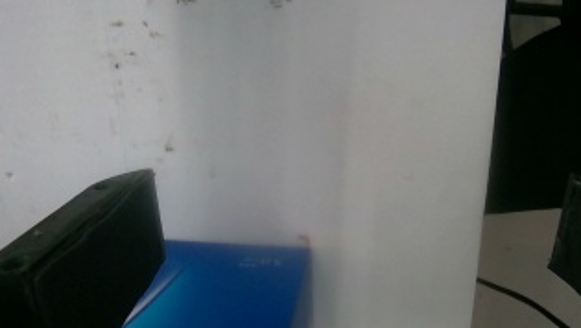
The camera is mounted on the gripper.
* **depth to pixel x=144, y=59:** 32.3 cm
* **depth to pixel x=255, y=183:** 33.5 cm
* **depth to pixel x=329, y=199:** 32.8 cm
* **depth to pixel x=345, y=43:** 29.4 cm
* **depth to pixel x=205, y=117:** 32.7 cm
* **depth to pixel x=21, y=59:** 34.1 cm
